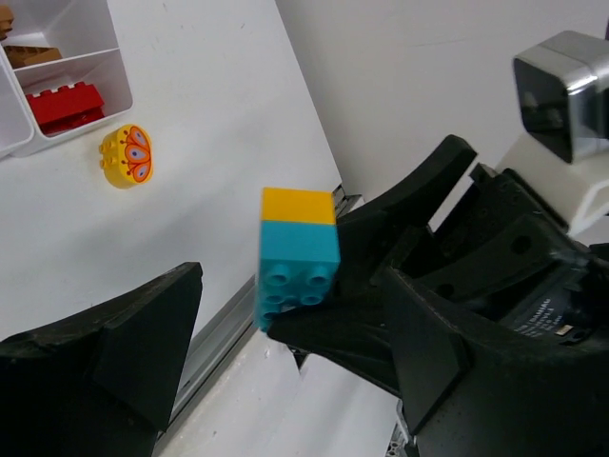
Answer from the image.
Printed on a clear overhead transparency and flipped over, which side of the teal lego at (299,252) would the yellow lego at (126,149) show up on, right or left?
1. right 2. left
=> 1
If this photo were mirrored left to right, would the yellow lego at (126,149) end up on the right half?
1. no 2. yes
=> 2
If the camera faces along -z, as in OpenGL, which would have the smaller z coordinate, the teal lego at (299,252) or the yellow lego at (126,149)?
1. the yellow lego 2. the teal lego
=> 1
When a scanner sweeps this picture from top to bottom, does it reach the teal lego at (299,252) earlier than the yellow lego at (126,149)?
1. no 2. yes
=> 1
